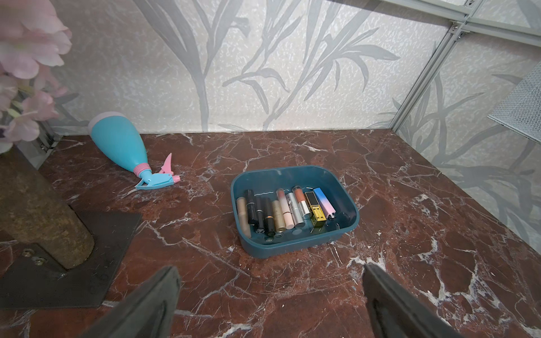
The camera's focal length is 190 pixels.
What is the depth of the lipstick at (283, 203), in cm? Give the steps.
True span ≈ 9.3 cm
Edges: (279, 189), (291, 228)
Span in pixels = sqrt((291 - 279)^2 + (228 - 189)^2) = 41 px
Distance from the camera = focal length * true span / span in pixels = 190 * 9.3 / 41 = 43.1 cm
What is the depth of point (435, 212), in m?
0.512
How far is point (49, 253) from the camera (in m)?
0.251
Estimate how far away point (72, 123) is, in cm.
49.6
